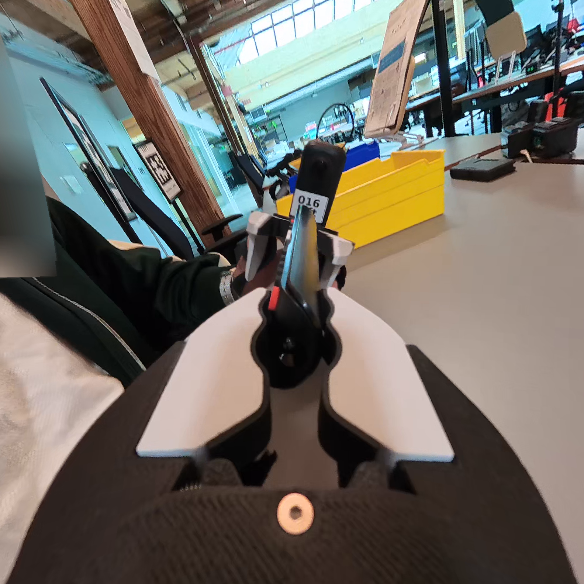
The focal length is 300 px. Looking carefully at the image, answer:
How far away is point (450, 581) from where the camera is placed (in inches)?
1.60

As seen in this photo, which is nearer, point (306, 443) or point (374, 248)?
point (306, 443)

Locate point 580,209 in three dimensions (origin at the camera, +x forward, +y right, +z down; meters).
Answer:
(0.378, 0.367, -0.104)

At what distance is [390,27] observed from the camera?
1241 mm

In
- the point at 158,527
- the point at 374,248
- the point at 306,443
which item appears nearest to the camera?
the point at 158,527

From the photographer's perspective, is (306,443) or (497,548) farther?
(306,443)

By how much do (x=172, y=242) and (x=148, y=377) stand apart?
1.150m

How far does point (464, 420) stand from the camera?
69 mm

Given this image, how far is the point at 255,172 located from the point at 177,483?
107.44 inches

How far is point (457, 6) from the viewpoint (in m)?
5.191

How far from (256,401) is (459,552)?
0.048 metres

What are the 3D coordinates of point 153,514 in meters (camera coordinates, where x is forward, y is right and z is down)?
(0.048, -0.023, 0.038)

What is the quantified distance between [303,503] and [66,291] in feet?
1.193

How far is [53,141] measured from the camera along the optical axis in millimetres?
3750

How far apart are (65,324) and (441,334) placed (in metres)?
0.362

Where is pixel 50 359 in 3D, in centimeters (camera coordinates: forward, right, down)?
(26.3, -21.3, 6.1)

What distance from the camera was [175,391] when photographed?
0.077 m

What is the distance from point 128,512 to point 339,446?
45mm

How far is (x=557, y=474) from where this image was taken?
154 millimetres

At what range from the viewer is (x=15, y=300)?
272 millimetres

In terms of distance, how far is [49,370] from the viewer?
0.839ft

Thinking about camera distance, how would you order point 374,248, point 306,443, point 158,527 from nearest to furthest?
1. point 158,527
2. point 306,443
3. point 374,248
